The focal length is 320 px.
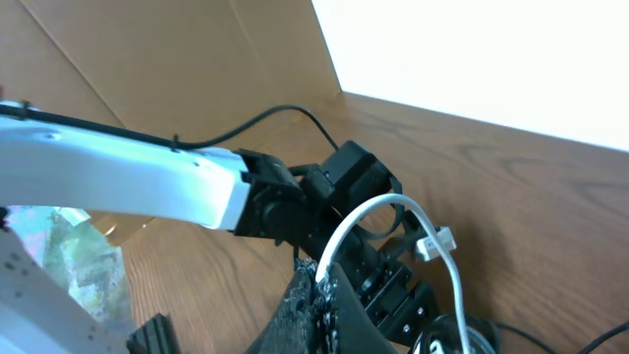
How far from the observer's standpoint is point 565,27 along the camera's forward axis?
1.526 ft

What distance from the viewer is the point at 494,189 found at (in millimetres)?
537

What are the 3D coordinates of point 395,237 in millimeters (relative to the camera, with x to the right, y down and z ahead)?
(97, 72, 370)

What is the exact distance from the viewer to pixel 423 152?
0.68m

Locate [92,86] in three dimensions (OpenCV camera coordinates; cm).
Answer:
(-49.2, -20.1, 71.0)

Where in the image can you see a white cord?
(378, 201)

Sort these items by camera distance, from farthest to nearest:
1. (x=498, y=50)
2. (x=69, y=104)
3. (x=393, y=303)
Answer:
(x=69, y=104) → (x=498, y=50) → (x=393, y=303)

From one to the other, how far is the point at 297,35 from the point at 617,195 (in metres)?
0.80

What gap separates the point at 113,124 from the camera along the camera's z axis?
760mm

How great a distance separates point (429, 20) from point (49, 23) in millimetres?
766

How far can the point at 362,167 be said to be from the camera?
1.023 ft

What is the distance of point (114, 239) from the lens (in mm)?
847

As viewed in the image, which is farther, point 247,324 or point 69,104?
point 69,104

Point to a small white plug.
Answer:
(429, 245)

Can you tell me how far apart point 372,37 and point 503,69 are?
33.5 centimetres

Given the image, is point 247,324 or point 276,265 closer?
point 247,324

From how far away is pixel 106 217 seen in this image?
820mm

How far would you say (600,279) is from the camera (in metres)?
0.38

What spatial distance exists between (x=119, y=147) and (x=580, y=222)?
56.0 centimetres
